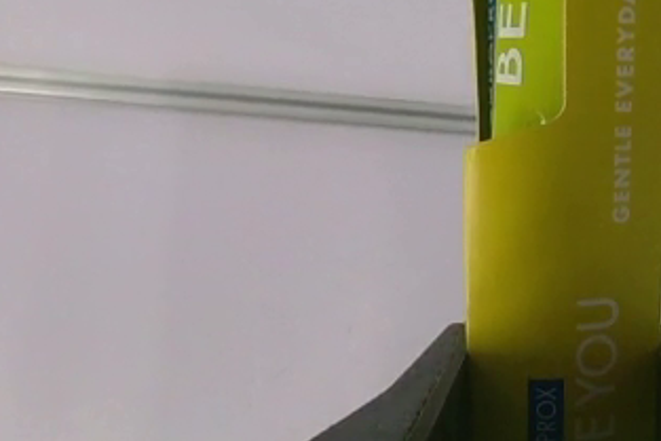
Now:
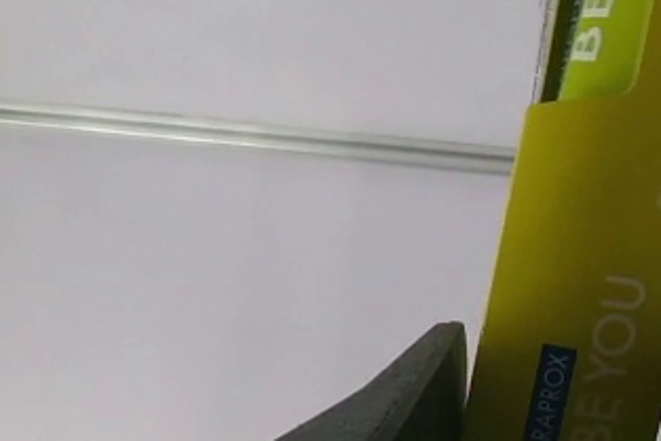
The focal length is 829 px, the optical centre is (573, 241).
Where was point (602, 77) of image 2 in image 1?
moved
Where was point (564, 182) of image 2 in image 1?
moved
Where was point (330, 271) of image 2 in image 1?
[145, 230]
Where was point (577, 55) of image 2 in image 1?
moved
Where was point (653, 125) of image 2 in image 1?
moved
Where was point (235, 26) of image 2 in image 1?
out of view
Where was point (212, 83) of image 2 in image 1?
out of view
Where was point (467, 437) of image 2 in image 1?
on the gripper
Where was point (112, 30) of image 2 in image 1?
out of view
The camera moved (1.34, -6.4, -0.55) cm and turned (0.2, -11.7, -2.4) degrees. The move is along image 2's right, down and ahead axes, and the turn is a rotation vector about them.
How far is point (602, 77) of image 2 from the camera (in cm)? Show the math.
In image 1: it moved, so can't triangulate
Estimated depth ≈ 11.9 cm
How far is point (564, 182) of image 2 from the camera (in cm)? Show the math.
In image 1: it moved, so can't triangulate
Estimated depth ≈ 11.9 cm
